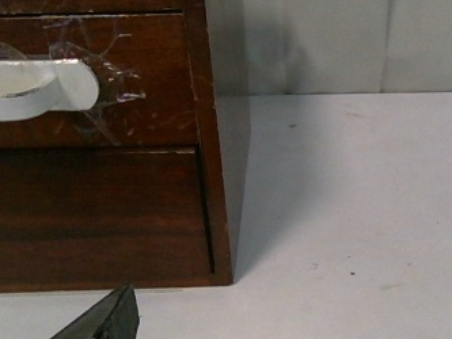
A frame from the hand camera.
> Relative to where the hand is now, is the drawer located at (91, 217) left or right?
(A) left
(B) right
A
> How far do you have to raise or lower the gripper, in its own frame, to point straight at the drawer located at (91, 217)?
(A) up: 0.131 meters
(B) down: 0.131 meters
B
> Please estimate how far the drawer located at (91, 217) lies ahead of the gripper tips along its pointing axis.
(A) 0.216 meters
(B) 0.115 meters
A
